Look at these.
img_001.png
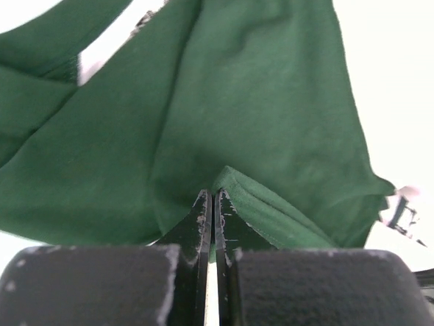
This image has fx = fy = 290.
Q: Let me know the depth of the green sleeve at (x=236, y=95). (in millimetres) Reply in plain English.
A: It's about 188 millimetres away.
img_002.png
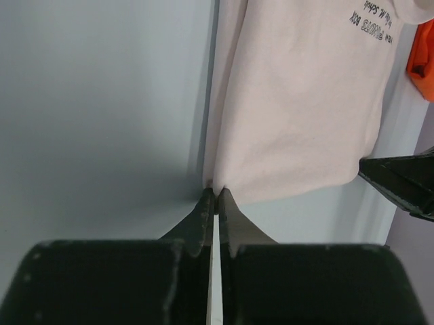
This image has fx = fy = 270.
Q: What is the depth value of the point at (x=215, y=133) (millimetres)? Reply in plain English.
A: Somewhere near 139 millimetres.
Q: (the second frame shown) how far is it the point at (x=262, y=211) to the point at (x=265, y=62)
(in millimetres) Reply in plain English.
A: Best guess: 105 millimetres.
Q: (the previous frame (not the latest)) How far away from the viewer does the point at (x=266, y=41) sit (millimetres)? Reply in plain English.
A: Estimated at 186 millimetres.
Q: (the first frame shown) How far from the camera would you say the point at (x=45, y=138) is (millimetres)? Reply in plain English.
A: Close to 145 millimetres.
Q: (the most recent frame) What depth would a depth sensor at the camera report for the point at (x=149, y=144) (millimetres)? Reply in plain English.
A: Somewhere near 113 millimetres.
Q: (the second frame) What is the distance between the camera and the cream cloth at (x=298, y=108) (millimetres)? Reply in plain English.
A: Somewhere near 178 millimetres.
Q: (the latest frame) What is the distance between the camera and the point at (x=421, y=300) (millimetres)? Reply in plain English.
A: Roughly 657 millimetres.
